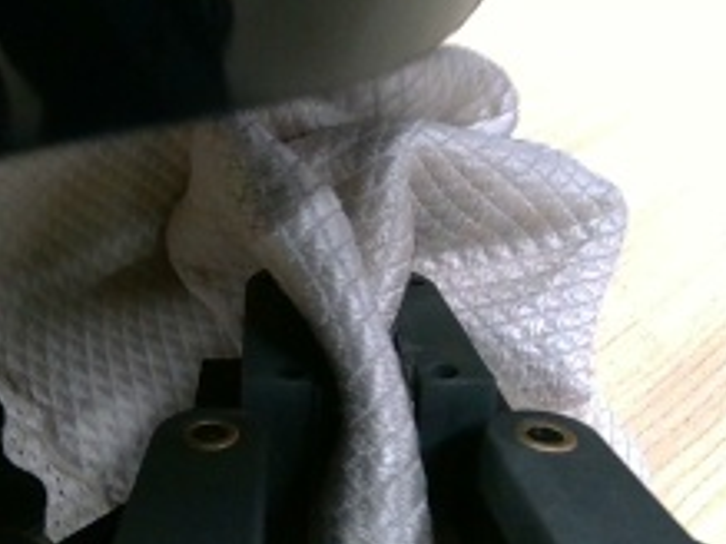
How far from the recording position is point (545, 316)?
0.373ft

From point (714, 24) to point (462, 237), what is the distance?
18.2 cm

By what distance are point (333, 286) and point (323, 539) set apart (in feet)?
0.094

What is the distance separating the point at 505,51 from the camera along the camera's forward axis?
218 millimetres

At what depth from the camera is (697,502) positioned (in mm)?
137

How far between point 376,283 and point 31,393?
0.175 feet

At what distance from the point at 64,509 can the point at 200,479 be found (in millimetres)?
42

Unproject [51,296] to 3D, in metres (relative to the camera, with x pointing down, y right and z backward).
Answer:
(0.004, -0.050, -0.109)

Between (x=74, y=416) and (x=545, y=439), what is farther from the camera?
(x=74, y=416)

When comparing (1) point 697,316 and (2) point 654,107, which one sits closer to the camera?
(1) point 697,316

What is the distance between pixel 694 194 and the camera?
19.2cm

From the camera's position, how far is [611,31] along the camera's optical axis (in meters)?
0.235

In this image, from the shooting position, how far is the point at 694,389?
15.3 centimetres

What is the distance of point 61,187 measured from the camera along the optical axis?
0.112 m

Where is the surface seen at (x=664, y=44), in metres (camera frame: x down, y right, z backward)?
(-0.070, 0.091, -0.235)

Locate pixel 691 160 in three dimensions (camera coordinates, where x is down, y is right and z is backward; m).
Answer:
(-0.029, 0.085, -0.201)

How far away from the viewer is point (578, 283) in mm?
118

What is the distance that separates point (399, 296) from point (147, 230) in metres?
0.050

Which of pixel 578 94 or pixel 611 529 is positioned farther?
pixel 578 94

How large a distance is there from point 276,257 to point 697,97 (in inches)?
6.87

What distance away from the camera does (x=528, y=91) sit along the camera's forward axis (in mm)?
208

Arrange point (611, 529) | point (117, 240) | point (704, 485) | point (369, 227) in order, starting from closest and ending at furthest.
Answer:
point (611, 529)
point (369, 227)
point (117, 240)
point (704, 485)

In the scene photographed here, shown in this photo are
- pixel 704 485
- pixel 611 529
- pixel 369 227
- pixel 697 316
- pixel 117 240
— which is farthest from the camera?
pixel 697 316
